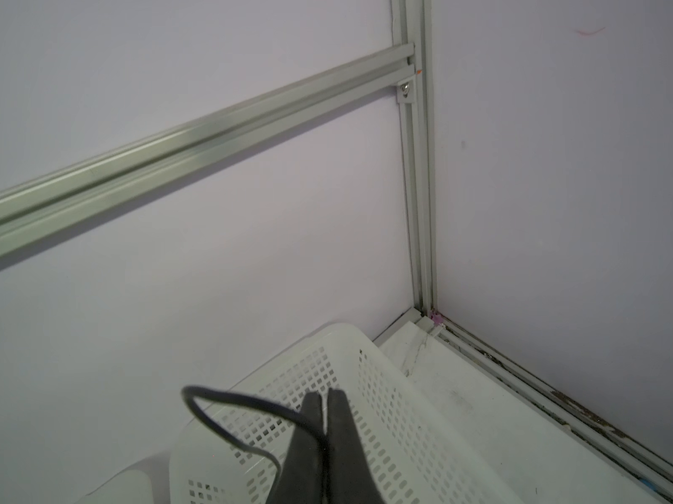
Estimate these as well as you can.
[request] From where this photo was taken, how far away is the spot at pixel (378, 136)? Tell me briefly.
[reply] Looks like 36.6 centimetres.
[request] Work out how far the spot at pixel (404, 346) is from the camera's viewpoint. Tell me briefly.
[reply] Somewhere near 47.9 centimetres.
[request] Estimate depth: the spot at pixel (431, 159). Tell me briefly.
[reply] The depth is 39.5 centimetres.
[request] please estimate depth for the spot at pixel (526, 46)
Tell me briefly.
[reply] About 26.3 centimetres.
